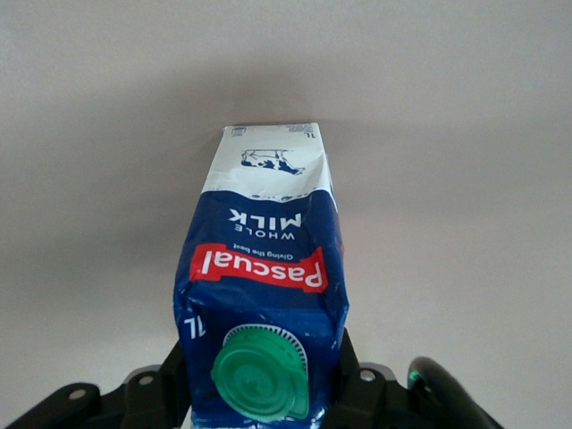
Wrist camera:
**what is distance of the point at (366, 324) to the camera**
~39.1 cm.

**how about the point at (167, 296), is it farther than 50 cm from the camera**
No.

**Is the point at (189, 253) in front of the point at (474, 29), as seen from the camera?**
Yes.

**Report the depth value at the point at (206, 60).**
~25.4 cm.

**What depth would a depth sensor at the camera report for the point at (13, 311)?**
~37.4 cm.

